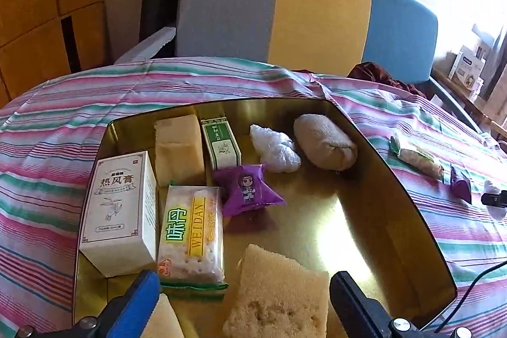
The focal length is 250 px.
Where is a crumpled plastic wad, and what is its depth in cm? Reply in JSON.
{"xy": [276, 148], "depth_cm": 25.2}
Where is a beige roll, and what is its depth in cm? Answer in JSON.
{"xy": [325, 146], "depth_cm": 24.6}
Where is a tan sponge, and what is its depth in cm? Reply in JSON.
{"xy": [280, 308], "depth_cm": 14.0}
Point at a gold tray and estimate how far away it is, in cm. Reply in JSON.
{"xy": [394, 183], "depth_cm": 20.8}
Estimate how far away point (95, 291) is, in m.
0.15
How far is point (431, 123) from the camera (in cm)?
41.3
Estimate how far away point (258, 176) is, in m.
0.22
